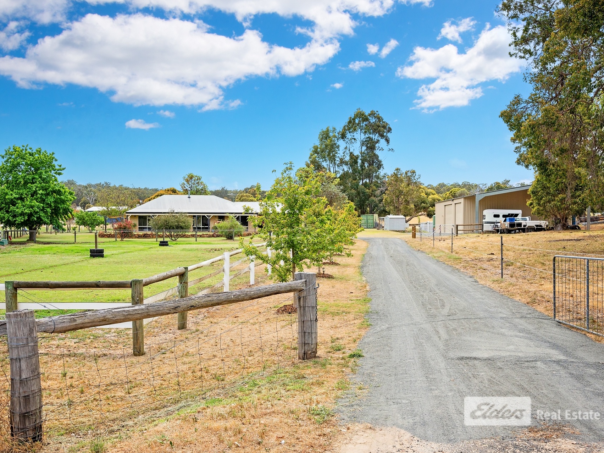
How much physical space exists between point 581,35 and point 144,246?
31.1 metres

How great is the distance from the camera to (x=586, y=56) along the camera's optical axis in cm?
1626

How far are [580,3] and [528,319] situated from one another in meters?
12.5

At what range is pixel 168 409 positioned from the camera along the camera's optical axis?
451cm

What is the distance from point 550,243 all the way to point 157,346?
23026mm

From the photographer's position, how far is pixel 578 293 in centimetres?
1047

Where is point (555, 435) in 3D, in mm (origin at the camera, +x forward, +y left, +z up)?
(3577, -2098, -1731)

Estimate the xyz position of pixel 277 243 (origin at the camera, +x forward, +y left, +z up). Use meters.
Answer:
(9.97, 0.57, -0.40)

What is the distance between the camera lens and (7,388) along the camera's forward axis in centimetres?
544

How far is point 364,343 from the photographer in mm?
6705

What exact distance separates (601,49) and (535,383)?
16.3 m

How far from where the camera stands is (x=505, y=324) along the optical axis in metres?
7.61

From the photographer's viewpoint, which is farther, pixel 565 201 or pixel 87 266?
pixel 565 201

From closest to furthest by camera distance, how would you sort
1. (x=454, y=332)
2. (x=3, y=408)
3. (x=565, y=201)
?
(x=3, y=408) < (x=454, y=332) < (x=565, y=201)

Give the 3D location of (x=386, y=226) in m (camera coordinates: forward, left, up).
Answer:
(59.45, -11.60, 0.00)

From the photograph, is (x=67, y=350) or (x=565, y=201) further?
(x=565, y=201)

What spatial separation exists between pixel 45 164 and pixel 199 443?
145ft

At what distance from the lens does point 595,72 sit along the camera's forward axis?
15074 mm

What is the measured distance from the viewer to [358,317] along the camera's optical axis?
340 inches

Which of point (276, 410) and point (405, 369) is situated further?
point (405, 369)

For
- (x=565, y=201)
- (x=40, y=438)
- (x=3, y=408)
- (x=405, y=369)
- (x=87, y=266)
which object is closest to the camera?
(x=40, y=438)

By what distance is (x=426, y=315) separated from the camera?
8.46 meters

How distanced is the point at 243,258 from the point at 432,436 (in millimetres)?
14520
